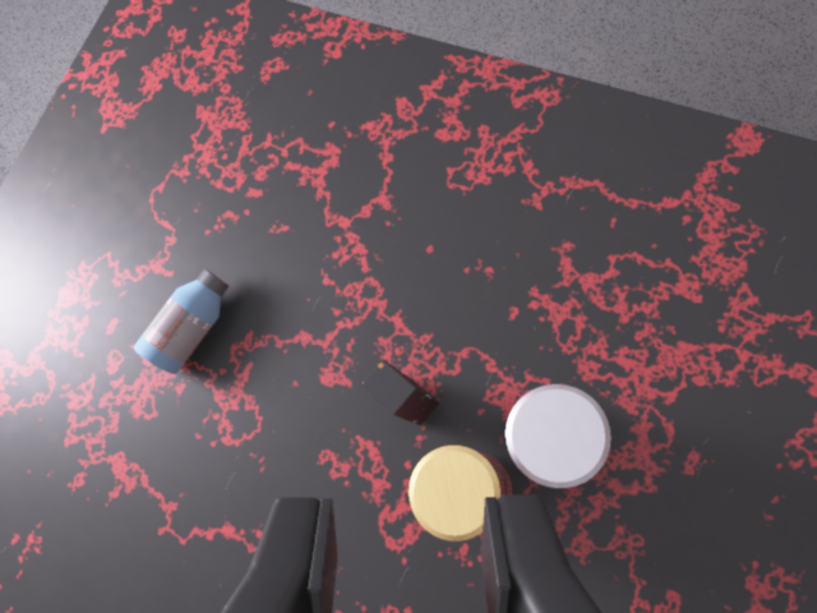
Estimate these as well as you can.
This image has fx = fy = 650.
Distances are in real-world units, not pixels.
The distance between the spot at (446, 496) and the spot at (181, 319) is 0.325 meters.
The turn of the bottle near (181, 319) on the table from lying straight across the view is 54 degrees.
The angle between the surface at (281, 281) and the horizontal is 0 degrees.
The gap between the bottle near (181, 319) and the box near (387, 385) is 0.198 meters.
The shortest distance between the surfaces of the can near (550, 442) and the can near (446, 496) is 0.015 meters.
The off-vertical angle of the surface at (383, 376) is 90 degrees.
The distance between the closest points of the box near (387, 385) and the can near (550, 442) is 0.075 meters.
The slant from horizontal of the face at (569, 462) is 0 degrees.
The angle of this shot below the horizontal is 70 degrees.
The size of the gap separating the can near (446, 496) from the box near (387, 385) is 0.042 meters.
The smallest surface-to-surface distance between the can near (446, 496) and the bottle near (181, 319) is 0.271 meters.
